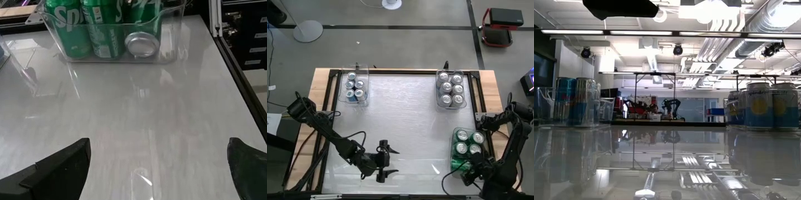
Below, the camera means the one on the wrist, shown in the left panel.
Measured against the claw, the green-can bin at pixel (171, 31) lies right.
To line the gripper up with the green-can bin at pixel (171, 31) in its own frame, it must move 7.2 centimeters up.
Looking down the gripper's axis, the fingertips are behind the green-can bin at pixel (171, 31) by 29.7 centimeters.
